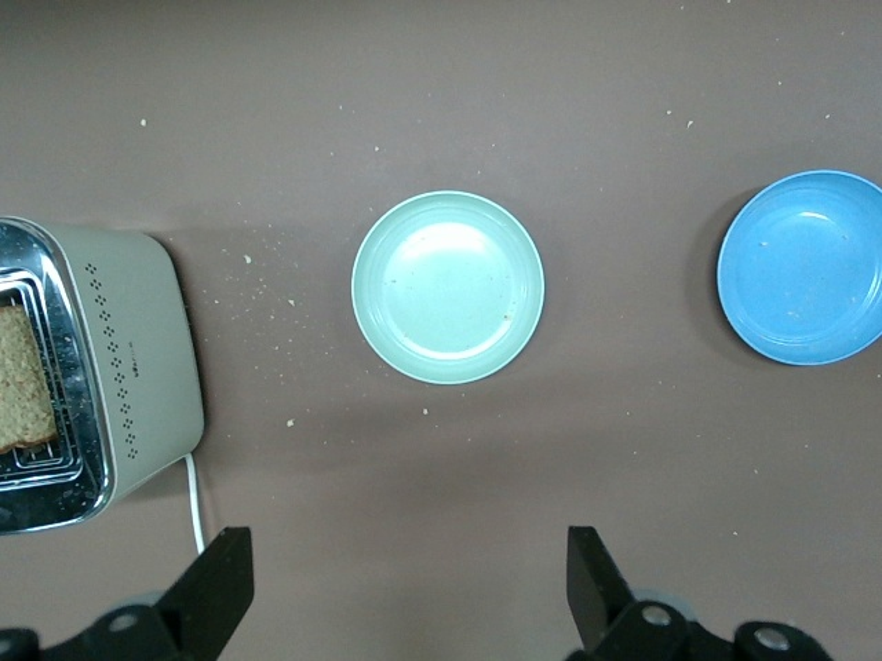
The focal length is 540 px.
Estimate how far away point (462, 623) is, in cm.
62.2
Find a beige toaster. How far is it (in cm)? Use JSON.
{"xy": [131, 358], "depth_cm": 45.9}
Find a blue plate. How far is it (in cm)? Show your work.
Location: (806, 269)
Edge pixels: (798, 174), (798, 365)
Size in the image = 365 − 174 = 191 px
Physical size ≈ 19.8 cm
Distance = focal length × physical size / size in the image = 540 × 19.8 / 191 = 56.0 cm
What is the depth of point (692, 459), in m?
0.590
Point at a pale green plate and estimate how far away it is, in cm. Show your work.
Location: (448, 288)
Edge pixels: (352, 288), (545, 288)
Size in the image = 545 − 352 = 193 px
Physical size ≈ 20.0 cm
Distance = focal length × physical size / size in the image = 540 × 20.0 / 193 = 56.0 cm
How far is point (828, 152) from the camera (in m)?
0.544
